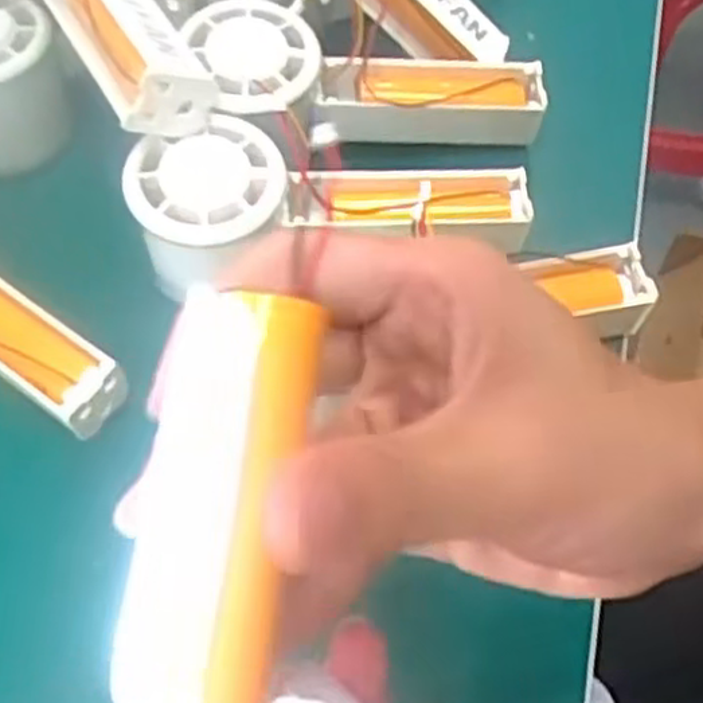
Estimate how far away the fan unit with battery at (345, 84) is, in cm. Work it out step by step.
Endpoints: (183, 39), (543, 120)
Real span ~ 15.4 cm
Apparent span = sqrt((543 - 183)**2 + (120 - 39)**2) = 369 px
Focal length ~ 930 px
Depth = focal length * real span / apparent span = 930 * 15.4 / 369 = 38.8 cm
